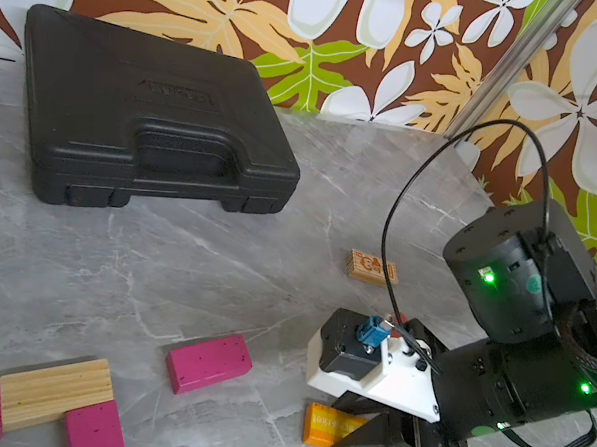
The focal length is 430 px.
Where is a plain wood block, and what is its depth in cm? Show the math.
Position in the image: (42, 393)
Opposite edges: (50, 367), (59, 417)
Size in pixels = sqrt((59 - 50)^2 + (417 - 367)^2) = 51 px
Actual size ≈ 3.1 cm
Distance = focal length * actual size / size in pixels = 430 * 3.1 / 51 = 26.1 cm
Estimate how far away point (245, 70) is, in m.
0.509
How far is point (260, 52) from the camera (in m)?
0.578
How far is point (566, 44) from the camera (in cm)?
75.5
